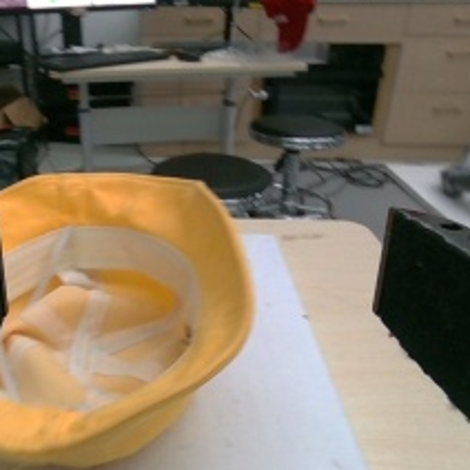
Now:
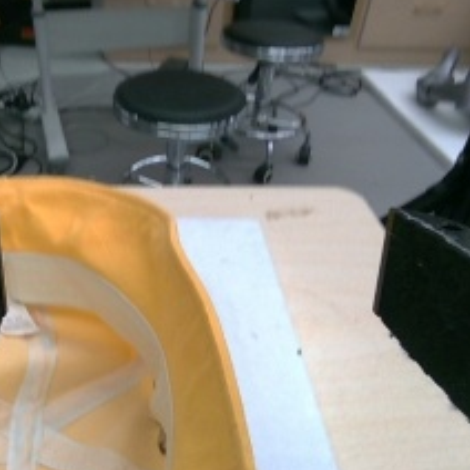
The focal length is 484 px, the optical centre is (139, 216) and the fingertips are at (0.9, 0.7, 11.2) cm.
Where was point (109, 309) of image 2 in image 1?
[155, 264]
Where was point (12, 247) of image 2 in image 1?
[77, 222]
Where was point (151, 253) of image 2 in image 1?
[189, 216]
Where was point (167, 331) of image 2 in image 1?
[203, 270]
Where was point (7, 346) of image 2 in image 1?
[68, 291]
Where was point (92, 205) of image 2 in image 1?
[140, 187]
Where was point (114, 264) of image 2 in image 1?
[158, 227]
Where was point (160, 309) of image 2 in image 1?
[198, 254]
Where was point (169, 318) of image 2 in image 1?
[205, 262]
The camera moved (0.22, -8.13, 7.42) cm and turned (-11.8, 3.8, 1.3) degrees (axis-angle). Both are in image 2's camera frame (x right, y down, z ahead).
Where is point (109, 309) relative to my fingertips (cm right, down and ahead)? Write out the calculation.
In image 1: (155, 264)
Lens distortion: small
With the camera's turn undone = (155, 264) rotated by (11.8, -3.8, -1.3) degrees = (123, 164)
Parallax in y = 164 - 309 = -145 px
Pixels from centre = 164 - 216 = -52 px
Depth = (focal length * move down - pixels from centre * move ahead) / parallax = (484 * (-8.13) - (-52) * 7.42) / (-145) = (-3934.92 - (-385.84)) / (-145) = -3549.08 / (-145) = 24.5 cm
Right of the camera = (x - centre x) * depth / focal length = (109 - 139) * 24.5 / 484 = -1.5 cm
Down from the camera = (y - centre y) * depth / focal length = (309 - 216) * 24.5 / 484 = 4.7 cm
From the fingertips = (right, down, depth) - fingertips = (-1.5, 4.7, 24.5) - (0.9, 0.7, 11.2) = (-2.4, 4.0, 13.3) cm
Between the fingers? no
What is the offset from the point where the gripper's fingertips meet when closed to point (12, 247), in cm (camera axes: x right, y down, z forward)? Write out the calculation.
In image 1: (77, 222)
Lens distortion: small
With the camera's turn undone = (77, 222) rotated by (11.8, -3.8, -1.3) degrees = (41, 122)
Parallax in y = 122 - 247 = -125 px
Pixels from centre = 122 - 216 = -94 px
Depth = (focal length * move down - pixels from centre * move ahead) / parallax = (484 * (-8.13) - (-94) * 7.42) / (-125) = (-3934.92 - (-697.48)) / (-125) = -3237.44 / (-125) = 25.9 cm
Right of the camera = (x - centre x) * depth / focal length = (12 - 139) * 25.9 / 484 = -6.8 cm
Down from the camera = (y - centre y) * depth / focal length = (247 - 216) * 25.9 / 484 = 1.7 cm
From the fingertips = (right, down, depth) - fingertips = (-6.8, 1.7, 25.9) - (0.9, 0.7, 11.2) = (-7.7, 1.0, 14.7) cm
Between the fingers? no
